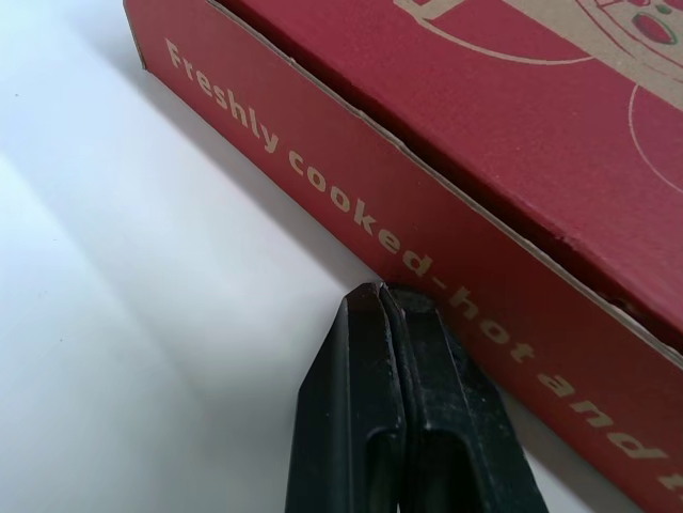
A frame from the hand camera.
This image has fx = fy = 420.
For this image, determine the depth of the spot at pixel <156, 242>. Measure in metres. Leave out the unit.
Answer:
0.108
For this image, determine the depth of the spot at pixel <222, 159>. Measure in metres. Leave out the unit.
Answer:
0.122
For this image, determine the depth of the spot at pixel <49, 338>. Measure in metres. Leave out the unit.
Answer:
0.093
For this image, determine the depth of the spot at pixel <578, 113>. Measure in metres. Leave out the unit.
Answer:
0.078
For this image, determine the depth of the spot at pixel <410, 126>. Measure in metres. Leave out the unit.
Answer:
0.070
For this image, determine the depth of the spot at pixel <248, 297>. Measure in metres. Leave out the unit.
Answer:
0.103
